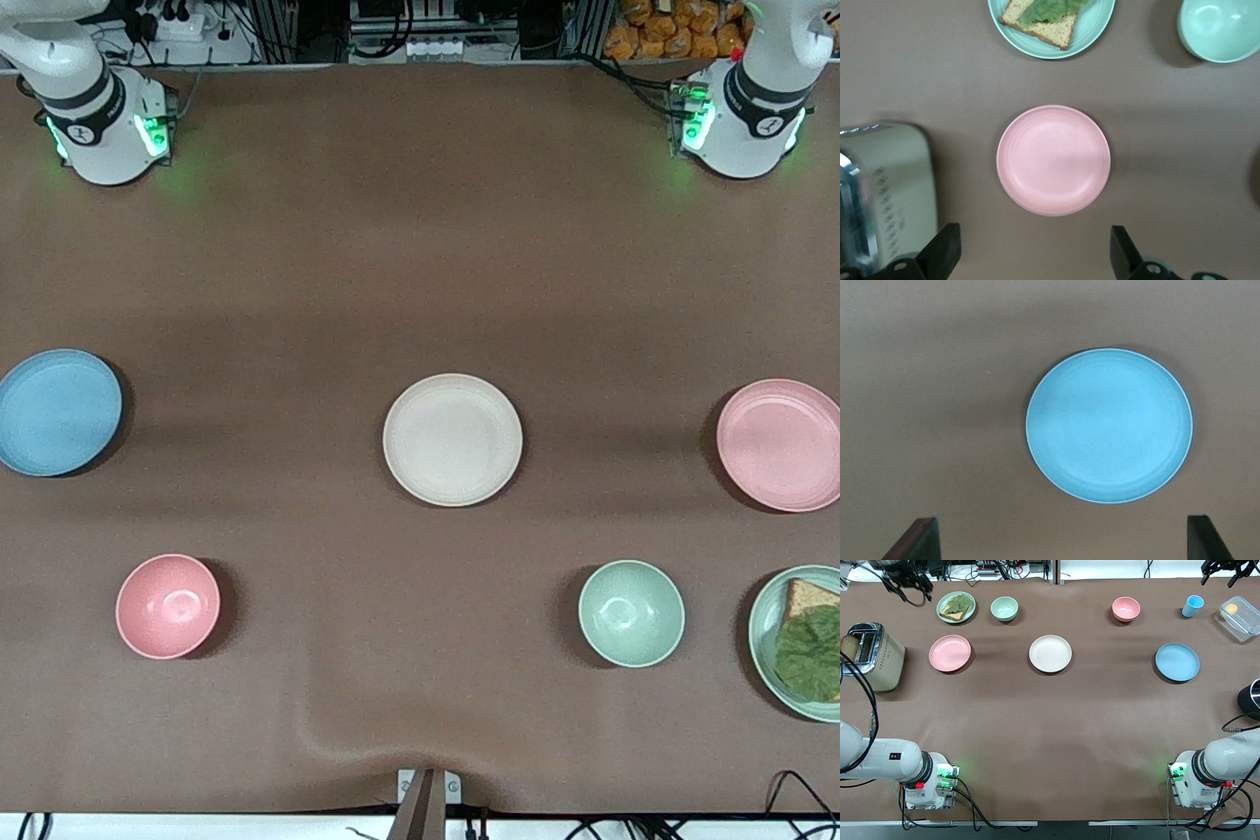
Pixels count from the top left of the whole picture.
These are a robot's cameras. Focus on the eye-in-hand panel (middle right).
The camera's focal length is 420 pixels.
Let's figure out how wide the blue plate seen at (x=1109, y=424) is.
approximately 208 mm

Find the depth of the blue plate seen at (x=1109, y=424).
approximately 528 mm

